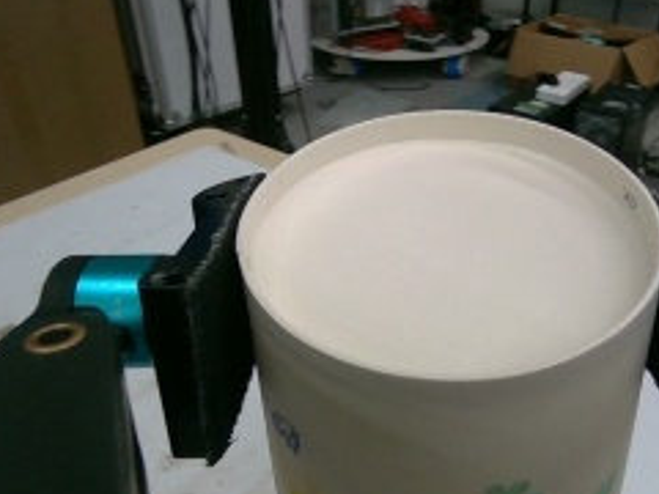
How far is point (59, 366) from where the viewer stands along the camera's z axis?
0.220ft

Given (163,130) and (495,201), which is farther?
(163,130)

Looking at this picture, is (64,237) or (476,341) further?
(64,237)

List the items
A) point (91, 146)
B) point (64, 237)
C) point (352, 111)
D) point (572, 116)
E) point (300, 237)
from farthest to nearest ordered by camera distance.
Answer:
point (352, 111), point (91, 146), point (572, 116), point (64, 237), point (300, 237)

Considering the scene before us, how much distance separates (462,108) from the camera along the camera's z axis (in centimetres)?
267.9

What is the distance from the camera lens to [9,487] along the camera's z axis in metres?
0.05

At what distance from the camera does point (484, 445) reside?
69 mm

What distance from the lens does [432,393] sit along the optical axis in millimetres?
65

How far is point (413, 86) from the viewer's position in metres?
2.94

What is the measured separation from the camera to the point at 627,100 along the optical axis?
5.817 ft

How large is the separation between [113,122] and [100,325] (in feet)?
7.30

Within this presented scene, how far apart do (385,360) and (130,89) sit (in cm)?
225.6

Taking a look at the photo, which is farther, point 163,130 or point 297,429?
point 163,130

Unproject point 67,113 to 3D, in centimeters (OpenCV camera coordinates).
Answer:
(-83.0, -42.6, 200.2)

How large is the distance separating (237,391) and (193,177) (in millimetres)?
677

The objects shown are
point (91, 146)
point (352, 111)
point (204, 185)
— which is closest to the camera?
point (204, 185)

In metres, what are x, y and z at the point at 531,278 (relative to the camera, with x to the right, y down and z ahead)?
(0.026, 0.004, 0.076)

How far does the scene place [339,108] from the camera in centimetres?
273.5

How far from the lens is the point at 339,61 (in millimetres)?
3091

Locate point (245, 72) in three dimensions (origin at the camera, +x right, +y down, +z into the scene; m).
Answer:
(-0.212, -0.452, 1.577)

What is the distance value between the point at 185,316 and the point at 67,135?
2.15 meters

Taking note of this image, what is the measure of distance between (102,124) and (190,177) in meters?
1.52

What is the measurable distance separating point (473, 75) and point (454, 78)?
0.404ft
